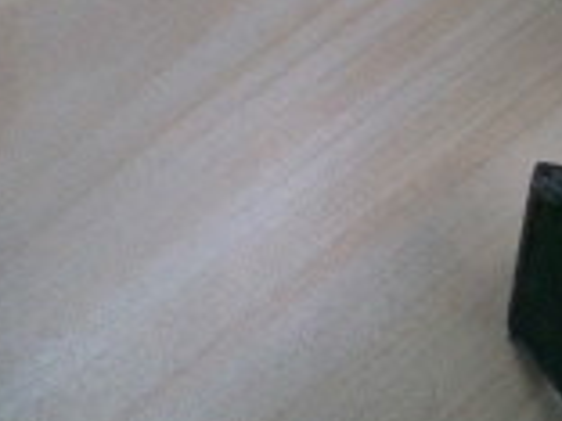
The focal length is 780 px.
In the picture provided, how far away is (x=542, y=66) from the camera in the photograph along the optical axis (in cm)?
13.3

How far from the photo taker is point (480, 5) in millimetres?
137

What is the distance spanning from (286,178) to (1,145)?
0.04 metres

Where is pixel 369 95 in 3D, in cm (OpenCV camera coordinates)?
(1.3, -1.8, 12.5)

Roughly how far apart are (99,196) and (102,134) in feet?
0.03

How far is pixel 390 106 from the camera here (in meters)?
0.12

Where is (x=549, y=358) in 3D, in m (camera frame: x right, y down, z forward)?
(0.029, 0.016, 0.095)

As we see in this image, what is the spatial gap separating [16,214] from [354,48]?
6.0cm

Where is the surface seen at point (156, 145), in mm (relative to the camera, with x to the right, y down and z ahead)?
(-19, -10, 115)

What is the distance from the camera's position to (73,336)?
0.331 ft

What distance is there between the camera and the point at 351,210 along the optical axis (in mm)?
116

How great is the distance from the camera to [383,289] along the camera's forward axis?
0.11 meters

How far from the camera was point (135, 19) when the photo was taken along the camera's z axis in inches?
4.89

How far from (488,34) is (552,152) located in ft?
0.07

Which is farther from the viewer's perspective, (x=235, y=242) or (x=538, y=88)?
(x=538, y=88)

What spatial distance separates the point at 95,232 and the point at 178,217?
12mm

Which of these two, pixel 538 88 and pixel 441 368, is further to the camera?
pixel 538 88

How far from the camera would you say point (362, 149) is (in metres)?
0.12

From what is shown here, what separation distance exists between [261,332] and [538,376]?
0.118 feet

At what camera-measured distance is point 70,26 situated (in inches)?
4.79
